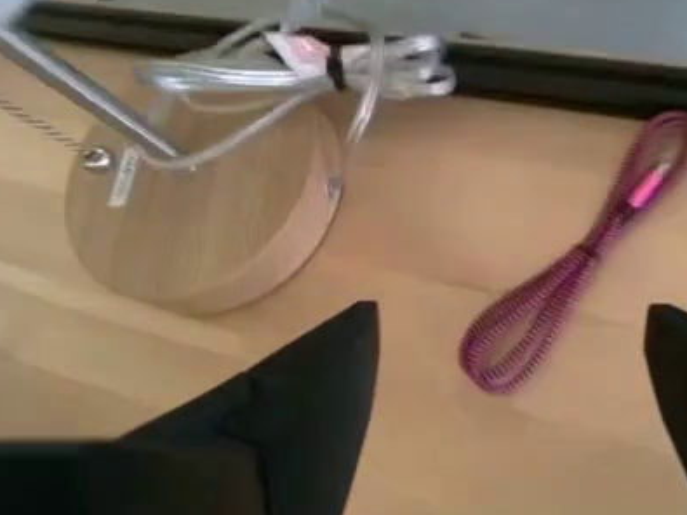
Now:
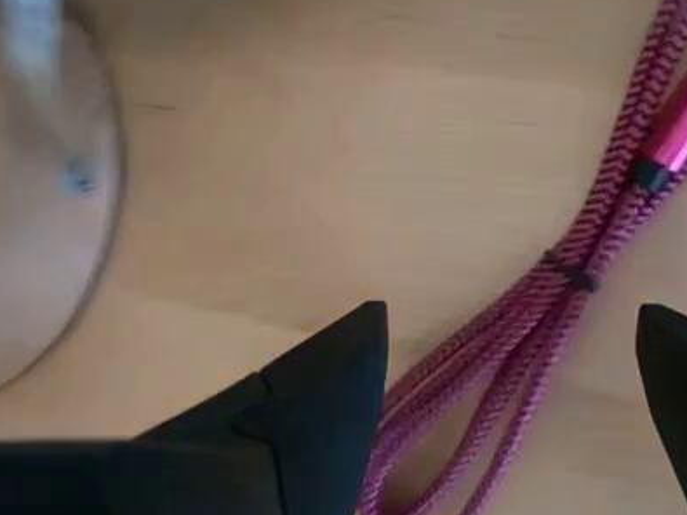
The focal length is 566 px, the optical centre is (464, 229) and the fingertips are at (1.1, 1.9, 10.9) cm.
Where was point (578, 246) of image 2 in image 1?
[591, 240]
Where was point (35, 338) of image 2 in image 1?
[283, 274]
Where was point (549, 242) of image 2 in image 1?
[575, 240]
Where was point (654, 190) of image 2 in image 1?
[627, 216]
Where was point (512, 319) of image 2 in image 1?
[554, 275]
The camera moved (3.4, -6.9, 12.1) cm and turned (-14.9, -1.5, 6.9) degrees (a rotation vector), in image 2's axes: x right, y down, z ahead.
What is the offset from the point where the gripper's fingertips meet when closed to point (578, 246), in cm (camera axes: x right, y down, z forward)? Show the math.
Match in image 1: (591, 240)
Lens distortion: small
With the camera's turn undone = (591, 240) rotated by (14.9, 1.5, -6.9) degrees = (602, 73)
Disparity in y = 73 - 246 = -173 px
Pixels from centre = 73 - 229 = -156 px
Depth = (focal length · move down - pixels from centre · move ahead) / disparity = (566 · (-6.9) - (-156) · 12.1) / (-173) = (-3905.4 - (-1887.6)) / (-173) = -2017.8 / (-173) = 11.7 cm
Right of the camera = (x - centre x) · depth / focal length = (578 - 464) · 11.7 / 566 = 2.4 cm
Down from the camera = (y - centre y) · depth / focal length = (246 - 229) · 11.7 / 566 = 0.4 cm
From the fingertips = (right, down, depth) - fingertips = (2.4, 0.4, 11.7) - (1.1, 1.9, 10.9) = (1.3, -1.5, 0.8) cm
Would closing now pinch that exact spot? maybe
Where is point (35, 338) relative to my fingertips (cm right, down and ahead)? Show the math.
Match in image 1: (283, 274)
Lens distortion: small
With the camera's turn undone = (283, 274) rotated by (14.9, 1.5, -6.9) degrees = (296, 147)
Disparity in x = 296 - 35 = 261 px
Pixels from centre = 296 - 464 = -168 px
Depth = (focal length · move right - pixels from centre · move ahead) / disparity = (566 · 3.4 - (-168) · 12.1) / 261 = (1924.4 - (-2032.8)) / 261 = 3957.2 / 261 = 15.2 cm
Right of the camera ≈ -11.7 cm
Down from the camera ≈ 2.9 cm
From the fingertips = (right, down, depth) - fingertips = (-11.7, 2.9, 15.2) - (1.1, 1.9, 10.9) = (-12.8, 1.0, 4.3) cm
Would closing now pinch that exact spot? no
